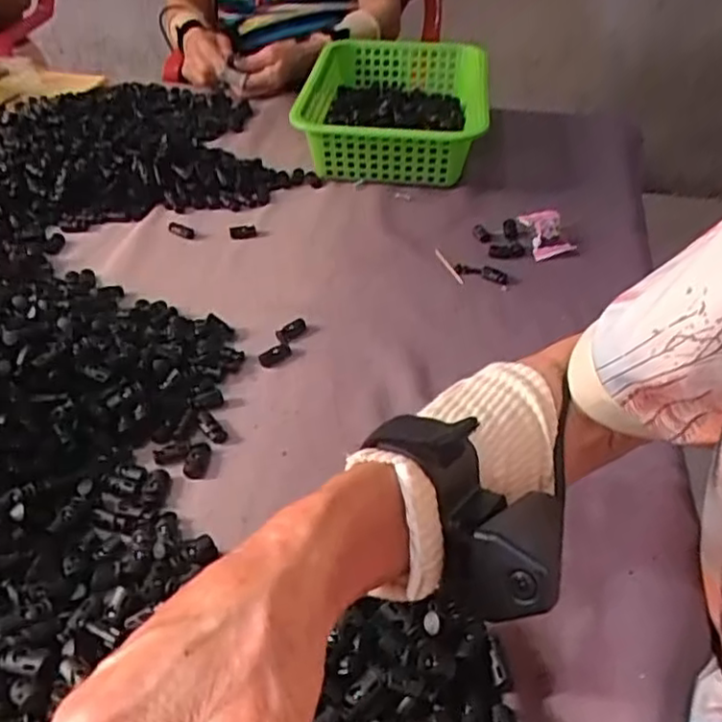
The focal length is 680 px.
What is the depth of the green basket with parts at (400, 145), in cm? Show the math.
Edge pixels: (288, 114), (489, 112)
Actual span: about 25.9 cm
Apparent span = sqrt((489 - 288)^2 + (114 - 112)^2) = 201 px
Distance = focal length * actual span / apparent span = 680 * 25.9 / 201 = 87.6 cm
